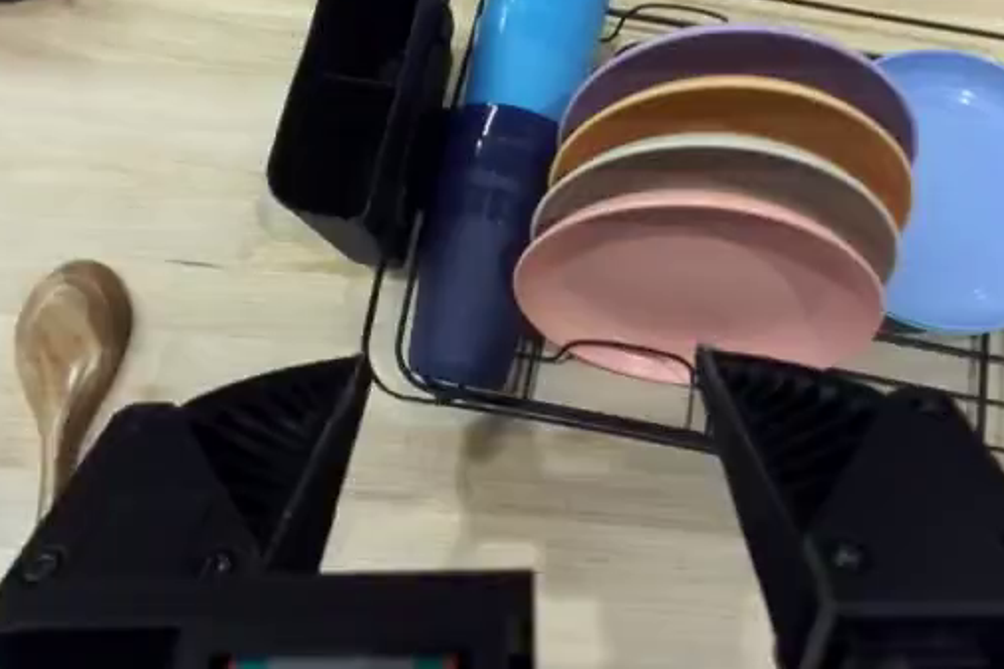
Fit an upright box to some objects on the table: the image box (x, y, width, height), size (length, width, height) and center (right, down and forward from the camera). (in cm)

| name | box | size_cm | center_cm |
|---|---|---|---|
| wooden spoon | [16, 260, 117, 256] | [14.3, 6.2, 2.0] | [-25.5, 2.7, 44.7] |

